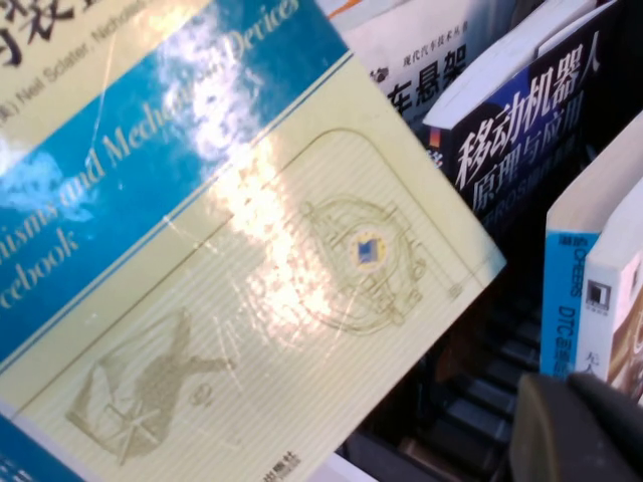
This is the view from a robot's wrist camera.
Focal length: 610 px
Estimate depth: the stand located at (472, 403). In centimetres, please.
Its depth is about 42.0 cm.
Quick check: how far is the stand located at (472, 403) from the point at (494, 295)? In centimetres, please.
Approximately 7.9 cm.
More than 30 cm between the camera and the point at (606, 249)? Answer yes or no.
no
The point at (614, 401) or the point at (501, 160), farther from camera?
The point at (501, 160) is deeper.
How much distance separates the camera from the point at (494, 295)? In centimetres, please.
I'd estimate 39.7 cm.
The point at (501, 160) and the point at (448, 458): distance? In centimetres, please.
Best guess: 20.4 cm.
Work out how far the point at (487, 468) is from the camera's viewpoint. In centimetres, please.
It's about 39.3 cm away.
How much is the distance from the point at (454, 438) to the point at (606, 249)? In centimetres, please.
Around 23.4 cm.
